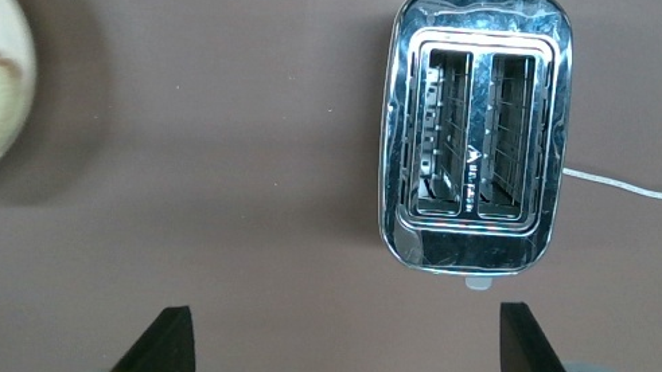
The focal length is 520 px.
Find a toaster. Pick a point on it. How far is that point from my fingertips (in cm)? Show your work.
Where the fingertips would meet: at (346, 313), depth ≈ 16.4 cm
Toaster: at (475, 148), depth ≈ 43.6 cm
Forward = object depth − fingertip depth = 43.6 − 16.4 = 27.2 cm
Right of the fingertips ≈ 9.0 cm
Down from the fingertips ≈ -4.0 cm
Distance = √(forward² + right² + down²) = √(27.2² + 9.0² + (-4.0)²) = 28.9 cm
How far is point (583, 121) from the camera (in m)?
0.613
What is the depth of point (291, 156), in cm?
61.7
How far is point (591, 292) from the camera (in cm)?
63.2
